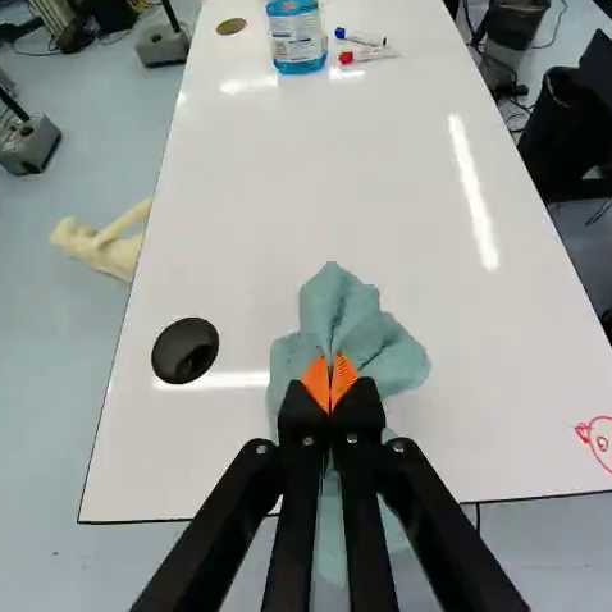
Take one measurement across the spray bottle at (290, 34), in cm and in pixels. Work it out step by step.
Real size: about 9.8 cm
Edges: (270, 38), (322, 30)
Apparent size = sqrt((322 - 270)^2 + (38 - 30)^2) = 53 px
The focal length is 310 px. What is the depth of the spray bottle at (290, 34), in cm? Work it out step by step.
Depth = focal length * real size / apparent size = 310 * 9.8 / 53 = 57.3 cm
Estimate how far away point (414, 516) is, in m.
0.109
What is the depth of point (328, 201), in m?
0.458
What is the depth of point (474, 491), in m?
0.285
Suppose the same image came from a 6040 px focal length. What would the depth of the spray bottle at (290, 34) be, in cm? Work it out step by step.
Depth = focal length * real size / apparent size = 6040 * 9.8 / 53 = 1116.8 cm
